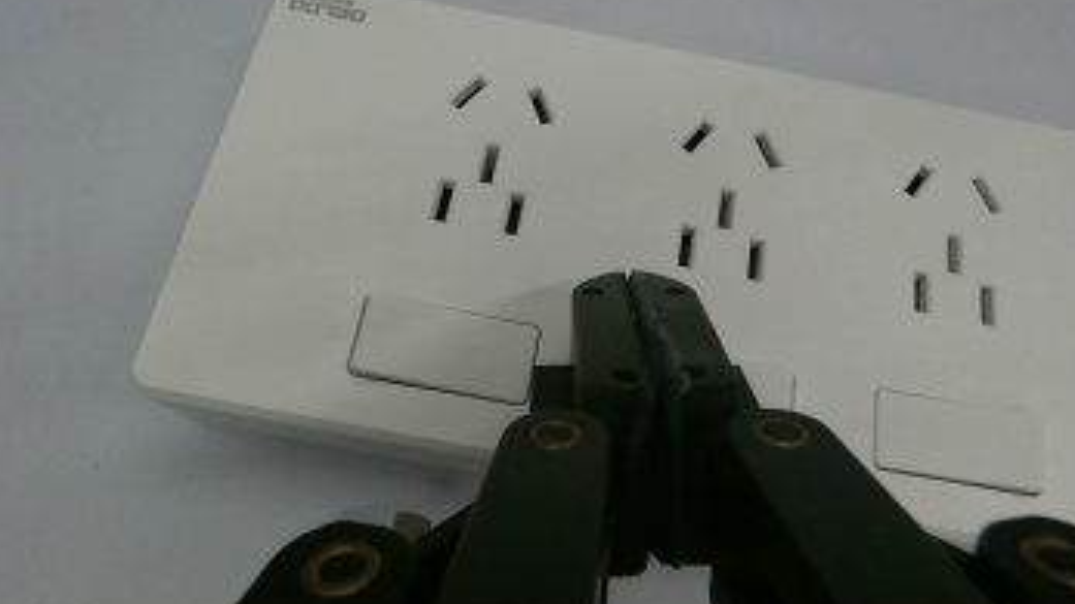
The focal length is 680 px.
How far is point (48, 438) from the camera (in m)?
0.125
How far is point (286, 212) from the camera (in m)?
0.117
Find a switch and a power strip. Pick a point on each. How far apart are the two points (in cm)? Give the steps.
Switch: pixel (435, 348), depth ≈ 11.1 cm
Power strip: pixel (958, 267), depth ≈ 12.5 cm
Gap across the image ≈ 9.6 cm
Depth gap = 12.5 − 11.1 = 1.4 cm
Distance = √(gap across the image² + depth gap²) = √(9.6² + 1.4²) = 9.7 cm
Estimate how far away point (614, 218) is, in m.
0.122
